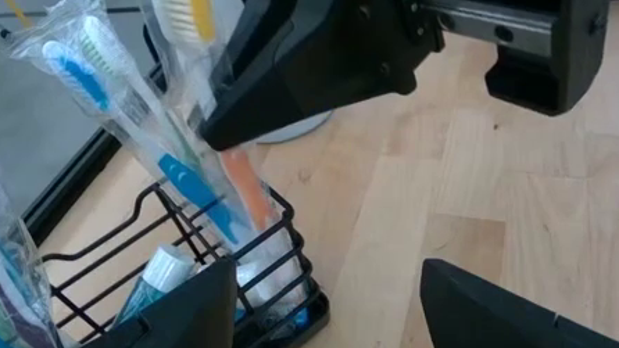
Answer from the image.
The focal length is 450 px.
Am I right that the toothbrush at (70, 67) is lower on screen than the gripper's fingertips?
no

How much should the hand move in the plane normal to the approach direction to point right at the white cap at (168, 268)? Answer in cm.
left by 7.2, down by 6.1

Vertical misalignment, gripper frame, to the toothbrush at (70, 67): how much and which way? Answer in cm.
up by 4.3

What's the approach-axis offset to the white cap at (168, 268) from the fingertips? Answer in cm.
11.2

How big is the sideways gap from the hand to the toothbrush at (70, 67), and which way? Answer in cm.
left by 9.2

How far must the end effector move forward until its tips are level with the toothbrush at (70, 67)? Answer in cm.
8.0

